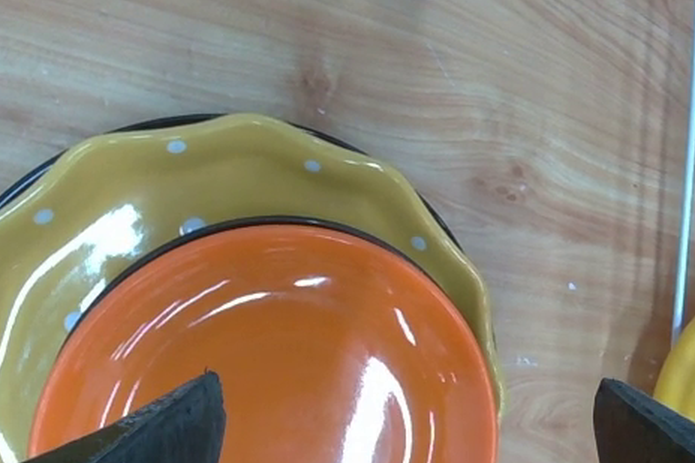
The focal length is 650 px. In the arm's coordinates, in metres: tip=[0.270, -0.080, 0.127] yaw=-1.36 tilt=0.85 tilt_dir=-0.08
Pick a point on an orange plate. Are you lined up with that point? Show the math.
Orange plate: pixel (289, 307)
Where the gripper would land if lowered straight down: (338, 347)
Gap right in the image ≈ -0.017 m
Gap up in the image ≈ 0.014 m
Image right, in the arm's axes = (cos(yaw), sin(yaw)) = (cos(-1.36), sin(-1.36)) = (0.209, -0.978)
Image up, in the arm's axes = (-sin(yaw), cos(yaw)) = (0.978, 0.209)
Move = gap right · image right + gap up · image up = -0.017 · (0.209, -0.978) + 0.014 · (0.978, 0.209) = (0.010, 0.020) m
Target = tip + move = (0.270, -0.080) + (0.010, 0.020) = (0.280, -0.060) m
Length of the move = √(0.010² + 0.020²) = 0.022 m
Lined up (within 0.02 m)? 0.022 ≥ 0.02, so no
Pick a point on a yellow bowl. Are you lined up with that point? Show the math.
Yellow bowl: pixel (686, 379)
Where the gripper would land if lowered straight down: (338, 347)
Gap right in the image ≈ 0.152 m
Gap up in the image ≈ -0.018 m
Image right, in the arm's axes = (cos(yaw), sin(yaw)) = (cos(-1.36), sin(-1.36)) = (0.209, -0.978)
Image up, in the arm's axes = (-sin(yaw), cos(yaw)) = (0.978, 0.209)
Move = gap right · image right + gap up · image up = 0.152 · (0.209, -0.978) + (-0.018) · (0.978, 0.209) = (0.014, -0.152) m
Target = tip + move = (0.270, -0.080) + (0.014, -0.152) = (0.284, -0.232) m
Length of the move = √(0.014² + (-0.152)²) = 0.153 m
Lined up (within 0.02 m)? 0.153 ≥ 0.02, so no
